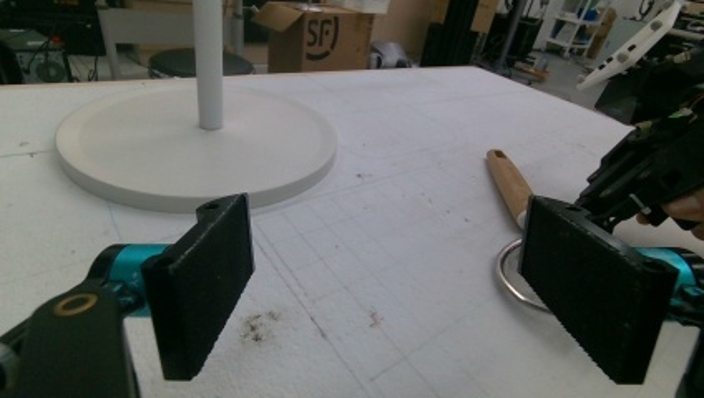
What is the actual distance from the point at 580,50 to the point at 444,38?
10.581 feet

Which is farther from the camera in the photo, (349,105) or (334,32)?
(334,32)

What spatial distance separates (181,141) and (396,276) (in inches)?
7.37

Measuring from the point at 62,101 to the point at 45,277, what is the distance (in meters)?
0.22

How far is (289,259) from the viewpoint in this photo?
20.4 centimetres

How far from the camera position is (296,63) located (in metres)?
1.73

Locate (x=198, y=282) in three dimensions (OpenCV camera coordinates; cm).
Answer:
(-3.1, 1.7, 7.3)

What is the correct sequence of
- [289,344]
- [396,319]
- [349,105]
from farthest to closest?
[349,105] > [396,319] > [289,344]

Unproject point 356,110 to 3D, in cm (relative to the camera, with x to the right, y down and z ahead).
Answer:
(0.4, -10.2, 41.3)

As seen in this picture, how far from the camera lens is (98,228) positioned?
19.9cm

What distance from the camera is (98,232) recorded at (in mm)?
196

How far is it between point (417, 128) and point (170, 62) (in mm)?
977

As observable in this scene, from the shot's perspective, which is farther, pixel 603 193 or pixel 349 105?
pixel 349 105

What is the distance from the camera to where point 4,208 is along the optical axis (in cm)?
20.0

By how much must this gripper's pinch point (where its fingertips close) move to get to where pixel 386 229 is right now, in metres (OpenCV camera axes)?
(0.013, 0.013, 0.127)

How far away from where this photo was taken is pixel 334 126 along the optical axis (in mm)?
366

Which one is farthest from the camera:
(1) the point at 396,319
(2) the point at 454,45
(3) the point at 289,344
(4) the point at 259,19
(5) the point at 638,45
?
(2) the point at 454,45

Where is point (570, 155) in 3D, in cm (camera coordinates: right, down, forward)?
(25.0, -5.1, 41.1)

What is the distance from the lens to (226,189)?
0.23 m

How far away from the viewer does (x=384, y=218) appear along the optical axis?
25.2 centimetres

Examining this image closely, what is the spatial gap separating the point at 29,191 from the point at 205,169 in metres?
0.10

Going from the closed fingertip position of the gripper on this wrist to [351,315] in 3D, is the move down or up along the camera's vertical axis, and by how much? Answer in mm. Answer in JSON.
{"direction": "down", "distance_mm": 51}

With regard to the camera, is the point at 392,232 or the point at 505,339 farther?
the point at 392,232

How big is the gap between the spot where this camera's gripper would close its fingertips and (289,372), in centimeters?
8.4

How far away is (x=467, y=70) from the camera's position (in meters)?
0.68

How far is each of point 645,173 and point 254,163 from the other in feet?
0.83

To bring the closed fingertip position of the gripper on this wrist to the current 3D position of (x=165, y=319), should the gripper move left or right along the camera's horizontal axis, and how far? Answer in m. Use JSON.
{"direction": "left", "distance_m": 0.044}
